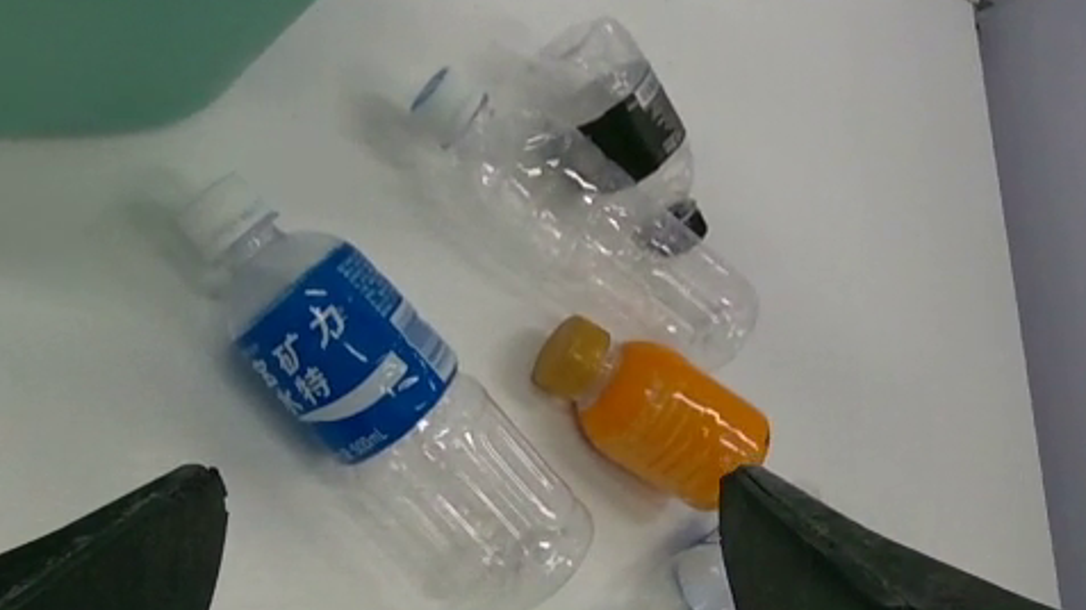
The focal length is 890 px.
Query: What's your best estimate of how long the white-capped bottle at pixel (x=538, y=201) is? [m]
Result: 0.206 metres
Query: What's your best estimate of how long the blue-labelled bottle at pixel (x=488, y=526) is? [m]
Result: 0.232 metres
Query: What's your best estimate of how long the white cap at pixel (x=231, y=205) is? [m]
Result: 0.030 metres
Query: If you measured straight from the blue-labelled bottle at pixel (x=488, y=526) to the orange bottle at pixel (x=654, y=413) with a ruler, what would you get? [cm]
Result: 9.6 centimetres
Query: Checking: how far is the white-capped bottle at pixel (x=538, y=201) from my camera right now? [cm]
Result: 46.0 centimetres
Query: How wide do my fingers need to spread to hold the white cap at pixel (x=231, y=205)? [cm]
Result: 2.1 centimetres
